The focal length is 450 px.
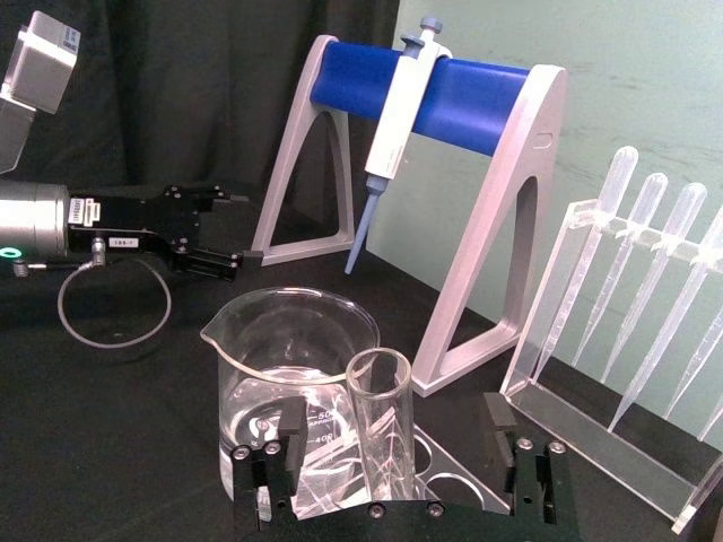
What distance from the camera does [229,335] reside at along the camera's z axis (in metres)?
0.259

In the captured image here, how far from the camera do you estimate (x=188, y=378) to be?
0.370m

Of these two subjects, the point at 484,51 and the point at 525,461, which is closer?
the point at 525,461

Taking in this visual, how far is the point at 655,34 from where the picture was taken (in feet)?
1.927

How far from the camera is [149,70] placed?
702 millimetres

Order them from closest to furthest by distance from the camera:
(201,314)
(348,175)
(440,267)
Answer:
(201,314) → (348,175) → (440,267)

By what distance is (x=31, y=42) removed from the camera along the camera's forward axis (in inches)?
9.46

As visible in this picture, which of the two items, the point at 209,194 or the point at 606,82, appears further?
the point at 606,82

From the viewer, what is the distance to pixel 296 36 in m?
0.792

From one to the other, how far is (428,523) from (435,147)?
849 millimetres

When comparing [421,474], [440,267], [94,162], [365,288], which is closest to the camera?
[421,474]

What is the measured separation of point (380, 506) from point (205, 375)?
309 millimetres

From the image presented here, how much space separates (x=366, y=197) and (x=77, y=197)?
26.21 inches

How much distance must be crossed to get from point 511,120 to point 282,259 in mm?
348

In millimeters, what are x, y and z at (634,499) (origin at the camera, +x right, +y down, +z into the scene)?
(202, 168, 325)

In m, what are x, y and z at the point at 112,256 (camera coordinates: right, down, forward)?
(-0.202, -0.012, 0.359)

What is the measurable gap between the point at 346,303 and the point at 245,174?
669 mm

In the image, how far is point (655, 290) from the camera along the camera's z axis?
0.647 m

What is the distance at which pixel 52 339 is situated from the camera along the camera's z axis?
385 millimetres

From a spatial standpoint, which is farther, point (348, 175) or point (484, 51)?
point (484, 51)

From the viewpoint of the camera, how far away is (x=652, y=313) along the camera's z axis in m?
0.655

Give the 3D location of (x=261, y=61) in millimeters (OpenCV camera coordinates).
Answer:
(-176, -375, 787)

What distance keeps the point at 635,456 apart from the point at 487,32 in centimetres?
68.8
